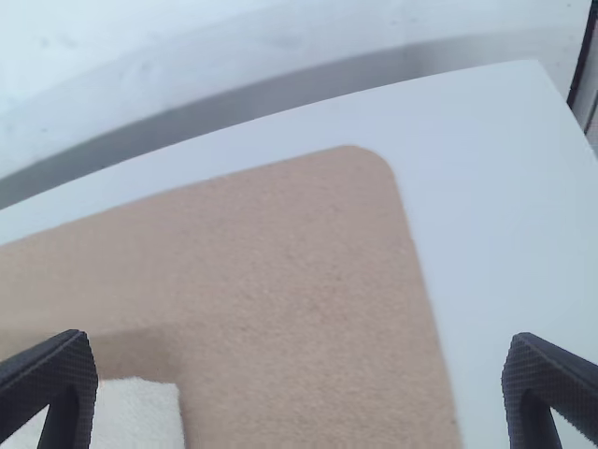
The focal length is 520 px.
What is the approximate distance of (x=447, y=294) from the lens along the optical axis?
0.349 metres

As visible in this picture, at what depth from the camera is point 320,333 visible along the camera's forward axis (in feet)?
1.159

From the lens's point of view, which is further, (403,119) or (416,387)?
(403,119)

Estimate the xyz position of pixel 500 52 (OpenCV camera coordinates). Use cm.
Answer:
(32.5, -30.7, 75.4)

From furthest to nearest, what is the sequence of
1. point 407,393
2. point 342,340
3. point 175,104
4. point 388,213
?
point 175,104, point 388,213, point 342,340, point 407,393

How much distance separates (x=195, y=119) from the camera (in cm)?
77.3

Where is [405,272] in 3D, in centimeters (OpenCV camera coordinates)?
(7.1, 2.6, 36.1)

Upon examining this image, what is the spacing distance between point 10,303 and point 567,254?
492mm

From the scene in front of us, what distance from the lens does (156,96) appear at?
0.708 meters

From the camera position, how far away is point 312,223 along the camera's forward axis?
39.4 centimetres

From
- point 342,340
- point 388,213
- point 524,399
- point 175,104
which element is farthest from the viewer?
point 175,104

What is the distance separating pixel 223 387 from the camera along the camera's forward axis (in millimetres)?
346

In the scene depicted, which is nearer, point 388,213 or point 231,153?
point 388,213

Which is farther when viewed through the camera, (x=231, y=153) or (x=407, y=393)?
(x=231, y=153)

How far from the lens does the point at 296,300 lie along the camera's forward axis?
367mm

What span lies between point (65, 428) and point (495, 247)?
0.332 meters

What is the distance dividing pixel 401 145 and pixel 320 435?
0.237 m

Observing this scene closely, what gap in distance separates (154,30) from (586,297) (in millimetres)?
577

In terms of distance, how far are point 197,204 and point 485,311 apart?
0.804ft

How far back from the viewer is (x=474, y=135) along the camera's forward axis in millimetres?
404

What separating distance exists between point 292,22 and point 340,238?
0.386 metres

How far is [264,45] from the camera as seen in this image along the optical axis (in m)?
0.666

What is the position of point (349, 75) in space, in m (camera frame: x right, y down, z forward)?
(0.068, -0.246, 0.756)
